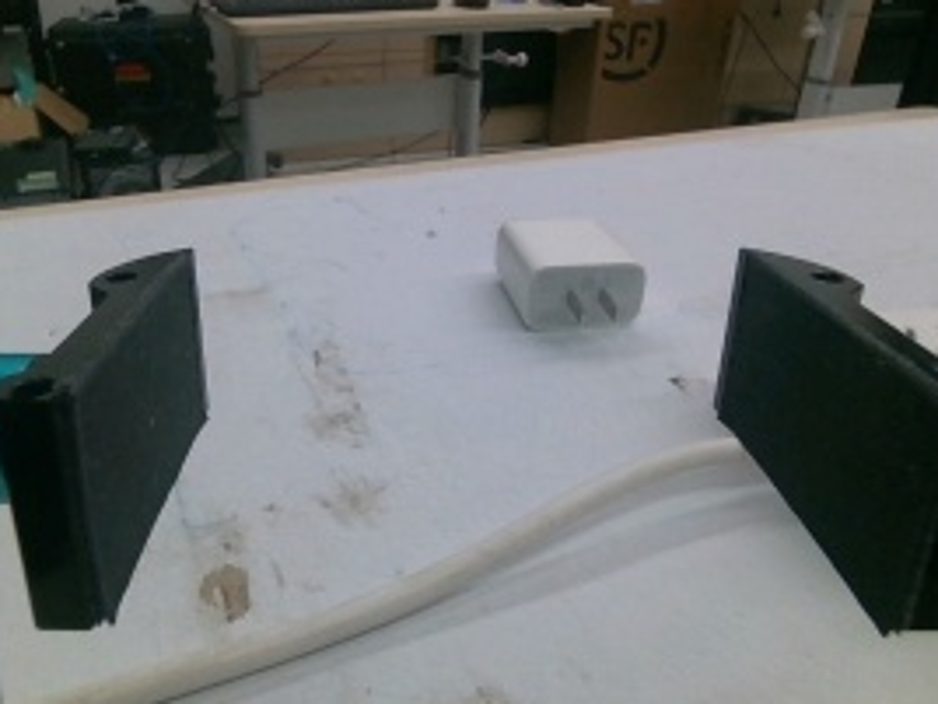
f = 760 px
With the white charger as reference, camera depth of the cardboard box at (638, 68): farther.
For the white charger versus the cardboard box at (638, 68) in the camera frame, the vertical direction is down.
